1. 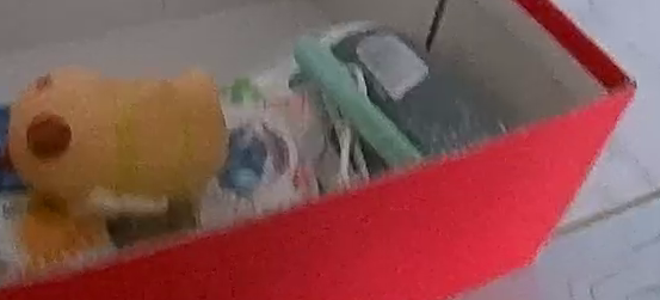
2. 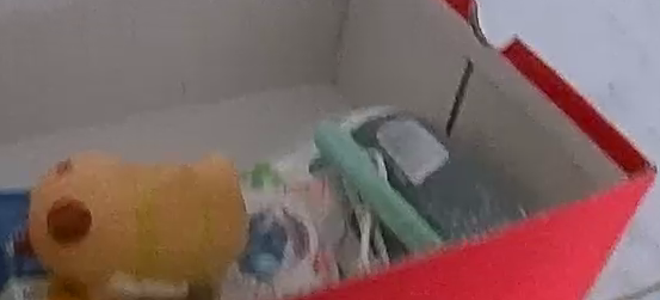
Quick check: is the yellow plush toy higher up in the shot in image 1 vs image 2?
yes
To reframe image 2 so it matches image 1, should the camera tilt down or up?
down
